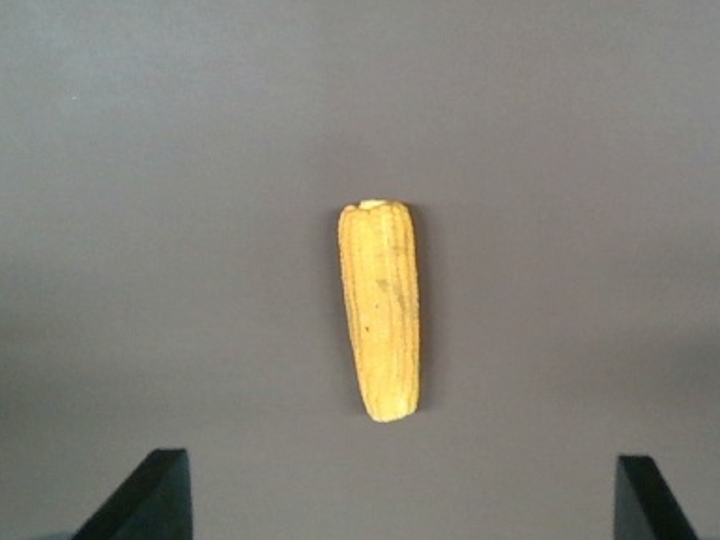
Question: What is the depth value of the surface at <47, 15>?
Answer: 21 inches

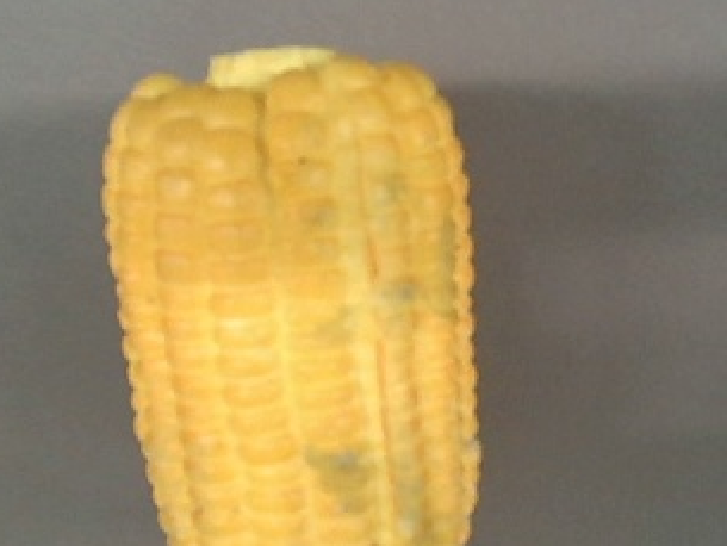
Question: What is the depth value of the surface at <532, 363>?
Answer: 8 inches

